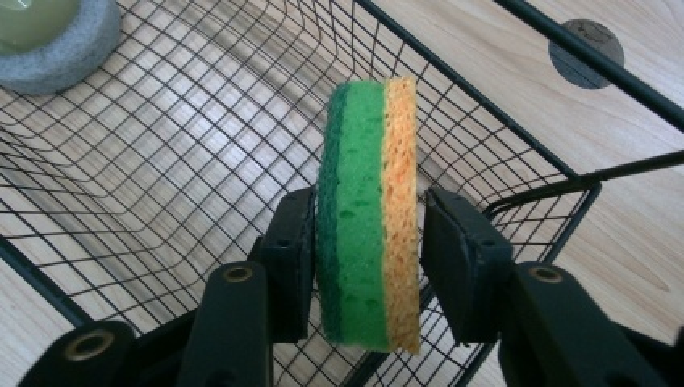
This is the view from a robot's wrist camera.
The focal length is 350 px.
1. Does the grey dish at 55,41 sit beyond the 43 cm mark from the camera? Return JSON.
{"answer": false}
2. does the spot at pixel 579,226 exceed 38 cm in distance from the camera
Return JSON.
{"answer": false}
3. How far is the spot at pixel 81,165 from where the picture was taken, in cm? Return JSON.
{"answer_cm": 19}
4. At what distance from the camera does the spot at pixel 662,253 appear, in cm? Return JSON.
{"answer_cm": 20}
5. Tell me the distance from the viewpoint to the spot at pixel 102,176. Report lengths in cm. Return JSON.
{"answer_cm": 19}
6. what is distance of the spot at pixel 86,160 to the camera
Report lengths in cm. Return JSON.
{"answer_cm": 19}
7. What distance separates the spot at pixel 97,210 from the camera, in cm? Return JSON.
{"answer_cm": 18}
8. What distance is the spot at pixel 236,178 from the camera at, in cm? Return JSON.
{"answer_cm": 19}
